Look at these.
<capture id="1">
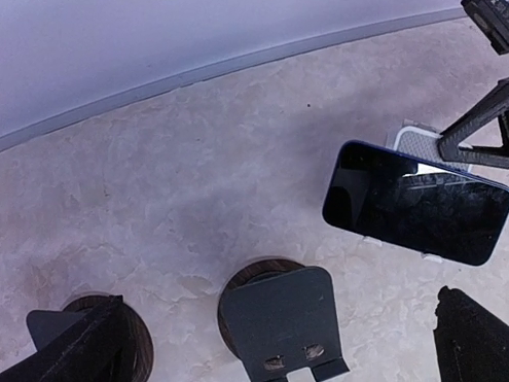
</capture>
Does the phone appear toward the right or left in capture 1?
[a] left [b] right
b
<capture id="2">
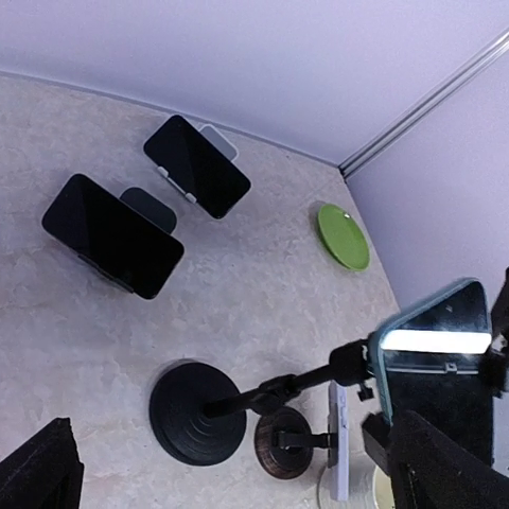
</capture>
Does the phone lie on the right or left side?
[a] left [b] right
a
